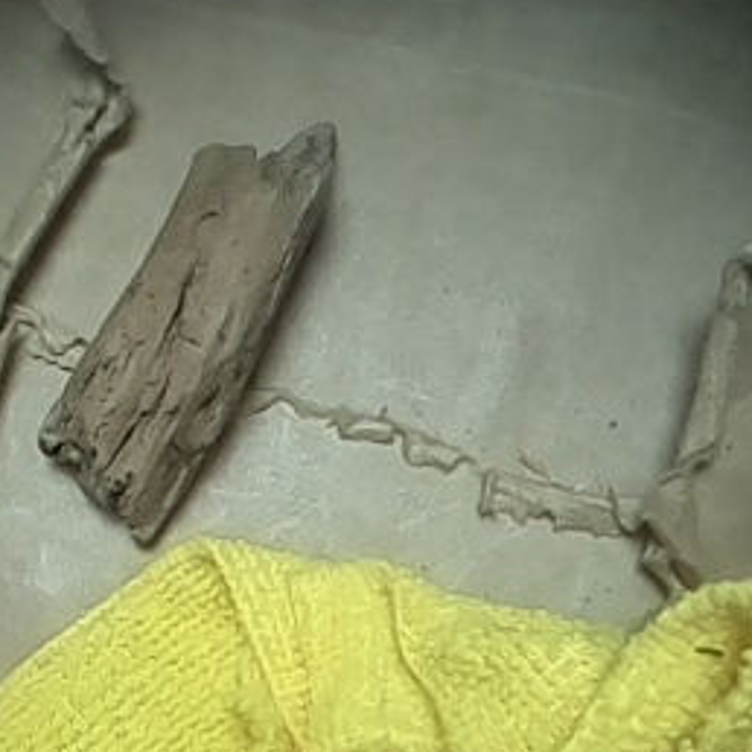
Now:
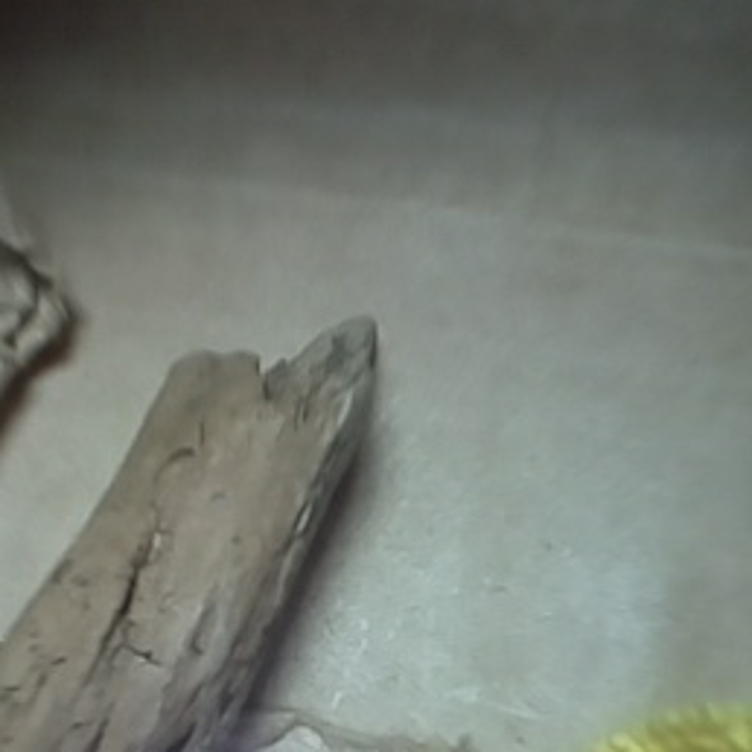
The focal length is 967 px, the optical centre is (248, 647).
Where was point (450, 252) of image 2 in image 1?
[397, 79]
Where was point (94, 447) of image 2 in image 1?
[147, 208]
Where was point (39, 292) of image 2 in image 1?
[110, 94]
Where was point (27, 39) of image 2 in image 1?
out of view
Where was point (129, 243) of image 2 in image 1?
[171, 58]
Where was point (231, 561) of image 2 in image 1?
[244, 285]
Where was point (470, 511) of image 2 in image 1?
[398, 264]
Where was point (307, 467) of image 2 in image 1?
[293, 227]
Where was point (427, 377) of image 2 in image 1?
[375, 169]
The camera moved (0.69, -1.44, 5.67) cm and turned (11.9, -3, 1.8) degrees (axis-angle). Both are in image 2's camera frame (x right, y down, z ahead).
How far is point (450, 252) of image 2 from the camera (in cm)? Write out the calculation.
In image 1: (397, 79)
Lens distortion: too large to triangulate
Depth by eye ≈ 10.3 cm
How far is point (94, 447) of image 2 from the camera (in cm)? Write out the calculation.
In image 1: (147, 208)
Lens distortion: small
Corrected for the turn = (147, 208) rotated by (-11.9, 3, -1.8) degrees = (193, 436)
Parallax in x = 193 − 94 = 99 px
Pixels from centre = 193 − 248 = -55 px
Depth = (focal length × move right − pixels from centre × move ahead) / parallax = (967 × 0.69 − (-55) × 5.67) / 99 = (667.23 − (-311.85)) / 99 = 979.08 / 99 = 9.9 cm
